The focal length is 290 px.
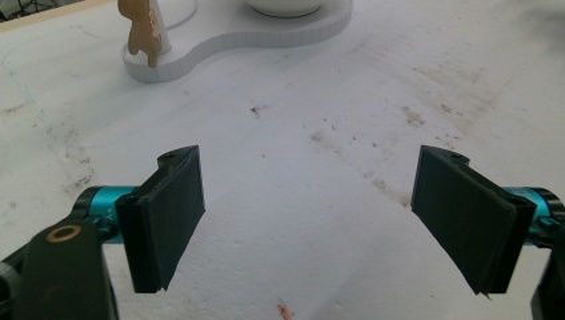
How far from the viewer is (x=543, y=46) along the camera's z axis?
283 mm

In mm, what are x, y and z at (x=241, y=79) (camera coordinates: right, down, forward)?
(-33, -65, 235)

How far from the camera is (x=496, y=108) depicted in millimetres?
221

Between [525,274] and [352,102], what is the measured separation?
14.4cm

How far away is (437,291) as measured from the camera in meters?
0.137

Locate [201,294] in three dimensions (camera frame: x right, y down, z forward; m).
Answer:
(-0.038, 0.062, 0.134)

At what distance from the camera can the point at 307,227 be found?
0.156 metres

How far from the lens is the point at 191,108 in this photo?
0.694ft

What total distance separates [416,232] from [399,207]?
0.016 metres

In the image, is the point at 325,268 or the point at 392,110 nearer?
the point at 325,268

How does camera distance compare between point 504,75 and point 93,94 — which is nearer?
point 93,94

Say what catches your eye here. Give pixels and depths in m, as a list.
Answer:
- holder (143, 31): 0.191 m

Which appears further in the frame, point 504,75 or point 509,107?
point 504,75

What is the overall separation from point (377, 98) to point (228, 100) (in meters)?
0.115

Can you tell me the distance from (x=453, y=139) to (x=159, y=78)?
0.732ft

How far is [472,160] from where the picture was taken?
188mm

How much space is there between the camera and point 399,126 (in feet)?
0.674

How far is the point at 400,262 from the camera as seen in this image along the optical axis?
0.145 metres
